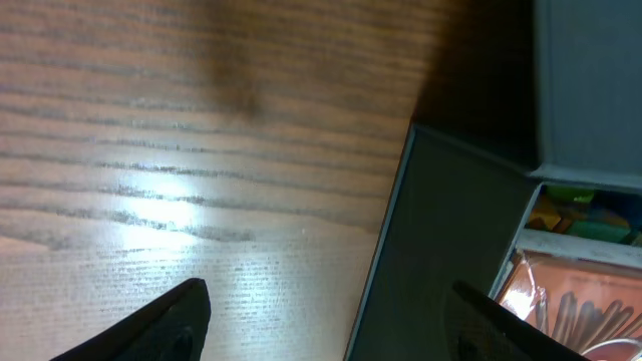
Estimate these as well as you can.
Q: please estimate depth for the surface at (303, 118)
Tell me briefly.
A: Roughly 16.0 cm.
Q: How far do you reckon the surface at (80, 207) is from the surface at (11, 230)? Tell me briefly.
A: About 3.1 cm, straight-line.
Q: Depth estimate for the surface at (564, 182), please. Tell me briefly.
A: The surface at (564, 182) sits about 10.5 cm away.
